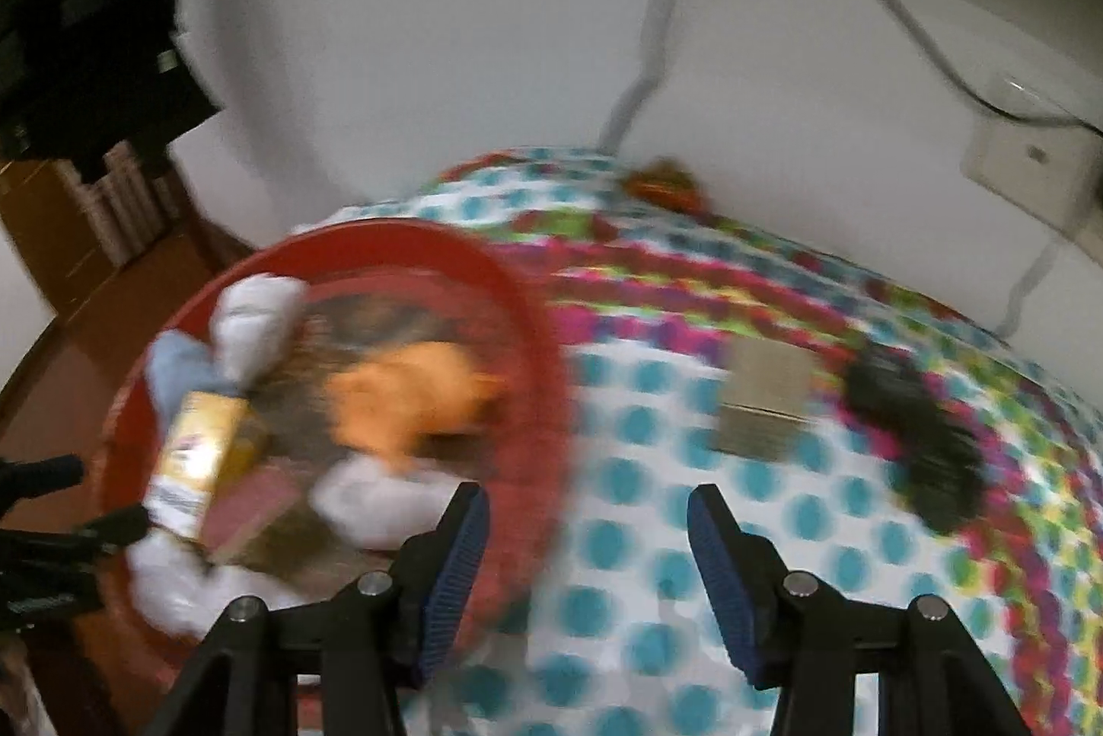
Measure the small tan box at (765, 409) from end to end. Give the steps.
True size ~ 6.1 cm
Edges: (756, 459), (778, 340)
Apparent size = sqrt((778 - 756)**2 + (459 - 340)**2) = 121 px
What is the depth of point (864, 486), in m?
0.217
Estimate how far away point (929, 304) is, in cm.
30.2
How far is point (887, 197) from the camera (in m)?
0.283
